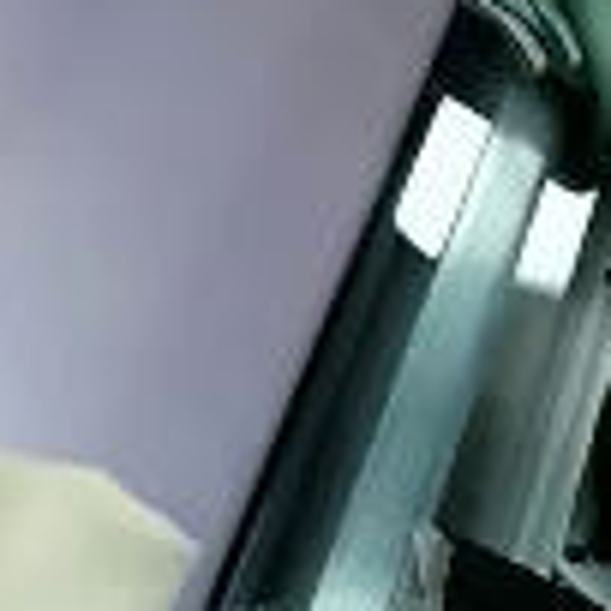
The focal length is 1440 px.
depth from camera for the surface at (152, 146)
Somewhere near 51.0 centimetres.
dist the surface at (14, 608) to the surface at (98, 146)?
It's about 16.0 centimetres.
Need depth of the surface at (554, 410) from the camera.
That's 64.6 centimetres.
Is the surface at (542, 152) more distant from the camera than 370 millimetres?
yes
